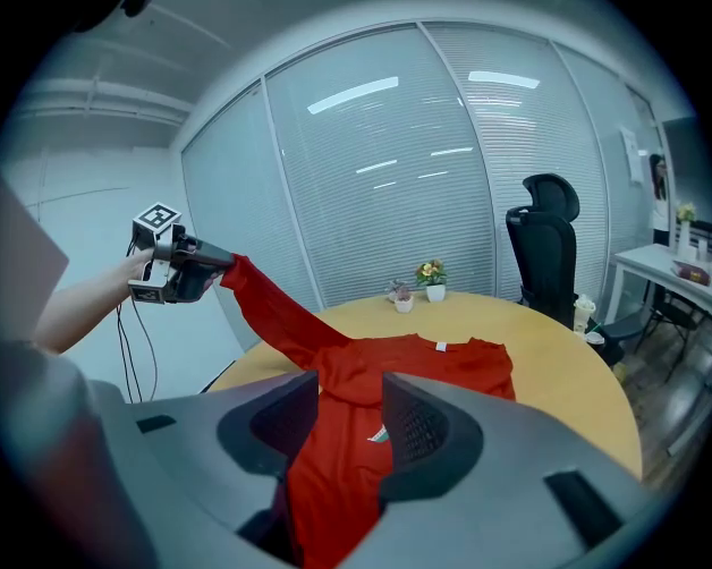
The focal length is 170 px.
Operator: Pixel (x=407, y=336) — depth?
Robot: About 42.7 centimetres
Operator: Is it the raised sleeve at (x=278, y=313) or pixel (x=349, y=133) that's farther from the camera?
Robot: Pixel (x=349, y=133)
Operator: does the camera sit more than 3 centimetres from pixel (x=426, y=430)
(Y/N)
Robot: Y
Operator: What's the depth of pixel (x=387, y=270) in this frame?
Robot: About 95.4 centimetres
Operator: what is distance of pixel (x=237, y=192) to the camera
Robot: About 95.6 centimetres
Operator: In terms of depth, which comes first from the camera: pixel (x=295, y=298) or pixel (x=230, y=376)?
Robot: Pixel (x=230, y=376)
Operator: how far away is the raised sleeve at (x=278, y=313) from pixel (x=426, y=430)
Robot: About 33.5 centimetres
